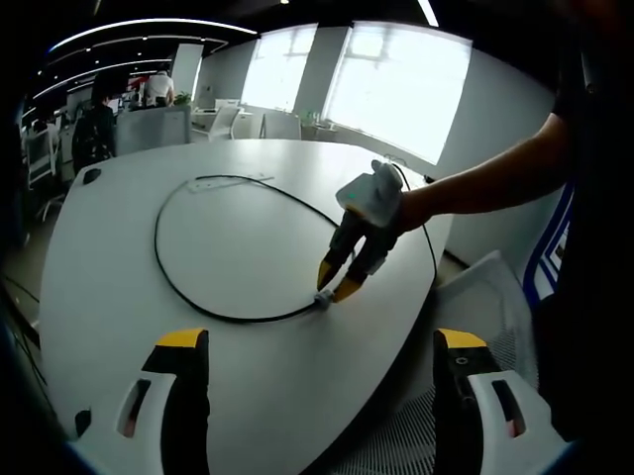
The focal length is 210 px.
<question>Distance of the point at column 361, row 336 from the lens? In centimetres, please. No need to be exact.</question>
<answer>It's roughly 27 cm from the lens.</answer>
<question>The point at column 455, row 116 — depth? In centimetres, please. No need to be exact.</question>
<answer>163 cm from the camera.</answer>
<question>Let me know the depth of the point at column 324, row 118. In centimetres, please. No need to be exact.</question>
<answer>278 cm from the camera.</answer>
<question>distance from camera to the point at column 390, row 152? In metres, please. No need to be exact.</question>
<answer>I'd say 2.31 m.</answer>
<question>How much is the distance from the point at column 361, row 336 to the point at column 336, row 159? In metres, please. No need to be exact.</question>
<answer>Roughly 1.10 m in a straight line.</answer>
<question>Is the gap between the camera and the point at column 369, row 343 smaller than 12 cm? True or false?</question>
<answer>False</answer>
